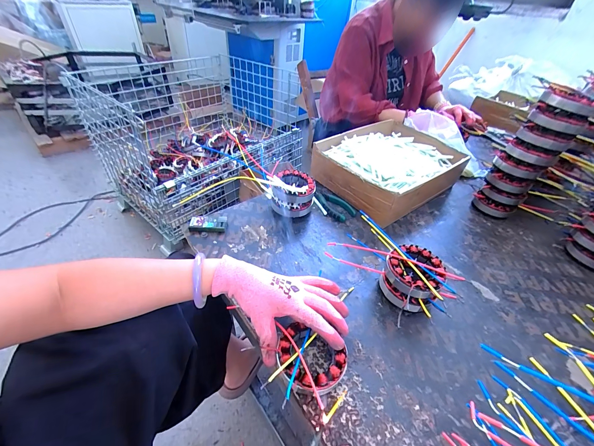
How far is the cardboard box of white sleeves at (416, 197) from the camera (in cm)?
66.8
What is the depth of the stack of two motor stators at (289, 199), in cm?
56.2
